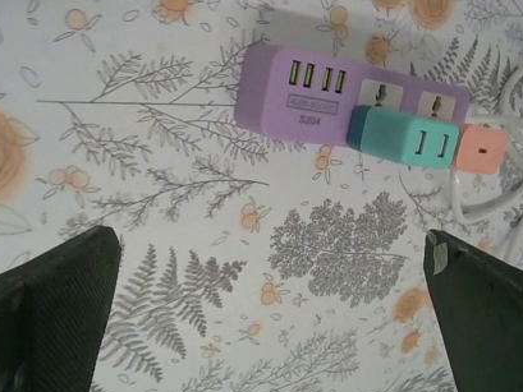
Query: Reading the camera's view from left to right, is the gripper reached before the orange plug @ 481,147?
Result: yes
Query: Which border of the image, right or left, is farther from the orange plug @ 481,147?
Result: left
